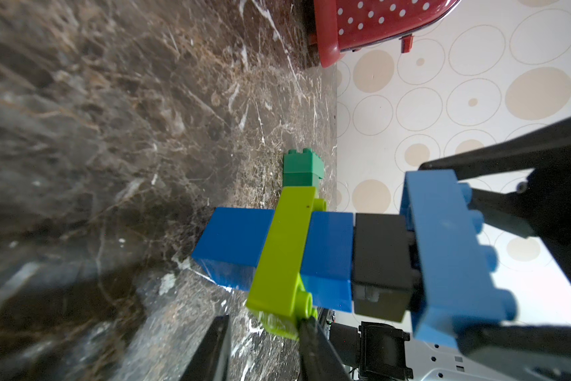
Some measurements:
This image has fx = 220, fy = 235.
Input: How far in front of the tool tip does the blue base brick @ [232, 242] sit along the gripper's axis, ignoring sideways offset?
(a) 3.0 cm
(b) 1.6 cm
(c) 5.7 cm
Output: a
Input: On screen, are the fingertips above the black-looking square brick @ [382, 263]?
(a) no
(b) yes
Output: a
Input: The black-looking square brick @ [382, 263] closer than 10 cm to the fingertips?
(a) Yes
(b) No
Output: a
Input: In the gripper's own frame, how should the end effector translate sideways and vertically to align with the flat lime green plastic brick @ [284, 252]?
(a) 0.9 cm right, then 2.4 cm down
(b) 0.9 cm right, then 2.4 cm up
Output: b
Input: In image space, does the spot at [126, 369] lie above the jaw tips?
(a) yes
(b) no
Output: b
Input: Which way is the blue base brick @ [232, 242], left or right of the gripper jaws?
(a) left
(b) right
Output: a
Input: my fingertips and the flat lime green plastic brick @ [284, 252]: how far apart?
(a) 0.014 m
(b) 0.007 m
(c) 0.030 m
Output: c
